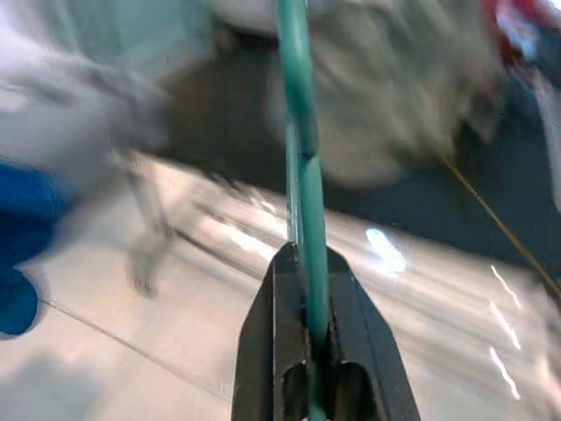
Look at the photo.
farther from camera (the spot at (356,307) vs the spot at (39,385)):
The spot at (39,385)
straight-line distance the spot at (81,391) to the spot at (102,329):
13.8cm
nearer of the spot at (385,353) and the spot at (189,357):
The spot at (385,353)
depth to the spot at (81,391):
80.3cm
